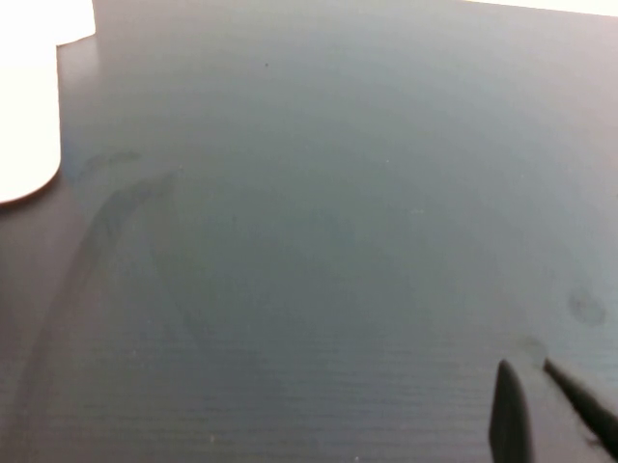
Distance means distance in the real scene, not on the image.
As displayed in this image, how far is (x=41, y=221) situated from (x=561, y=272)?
0.627 ft

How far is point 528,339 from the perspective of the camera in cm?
19.4

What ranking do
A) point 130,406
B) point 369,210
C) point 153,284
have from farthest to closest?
point 369,210 → point 153,284 → point 130,406

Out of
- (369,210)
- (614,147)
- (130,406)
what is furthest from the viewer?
(614,147)

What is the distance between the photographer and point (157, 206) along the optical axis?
22.2 centimetres

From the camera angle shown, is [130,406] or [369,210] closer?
[130,406]

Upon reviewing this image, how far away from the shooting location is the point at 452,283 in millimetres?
209

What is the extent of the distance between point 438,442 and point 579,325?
0.074 meters

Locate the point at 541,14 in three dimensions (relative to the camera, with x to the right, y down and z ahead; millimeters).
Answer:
(174, -162, 426)

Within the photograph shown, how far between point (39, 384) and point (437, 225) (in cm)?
15.2

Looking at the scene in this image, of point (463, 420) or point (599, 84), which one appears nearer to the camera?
point (463, 420)

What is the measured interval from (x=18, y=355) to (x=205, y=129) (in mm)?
134

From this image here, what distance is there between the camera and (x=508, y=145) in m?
0.285

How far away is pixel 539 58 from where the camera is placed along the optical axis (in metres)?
0.367

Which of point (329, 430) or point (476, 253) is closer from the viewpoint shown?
point (329, 430)

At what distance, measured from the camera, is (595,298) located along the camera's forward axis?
211mm

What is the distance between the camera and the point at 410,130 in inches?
11.22

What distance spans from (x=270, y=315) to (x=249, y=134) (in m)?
0.108

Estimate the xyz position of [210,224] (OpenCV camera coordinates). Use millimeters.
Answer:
(-34, -5, 218)

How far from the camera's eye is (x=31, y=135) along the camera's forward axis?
239 millimetres

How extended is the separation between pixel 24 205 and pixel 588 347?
20.2 centimetres

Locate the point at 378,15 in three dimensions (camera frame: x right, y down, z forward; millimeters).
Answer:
(51, -149, 393)

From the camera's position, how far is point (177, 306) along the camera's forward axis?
18.7 cm
